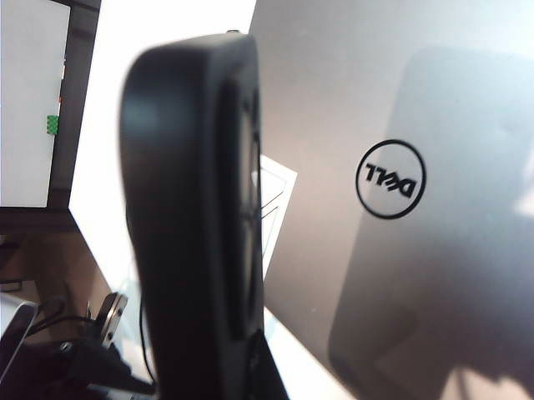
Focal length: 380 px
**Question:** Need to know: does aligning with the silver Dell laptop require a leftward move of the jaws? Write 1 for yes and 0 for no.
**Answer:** 0

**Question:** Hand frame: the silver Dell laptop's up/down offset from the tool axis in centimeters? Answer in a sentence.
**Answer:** Shift 2.2 centimeters up to line up.

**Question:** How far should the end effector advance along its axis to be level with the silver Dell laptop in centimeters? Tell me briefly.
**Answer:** About 12.5 centimeters along the axis.

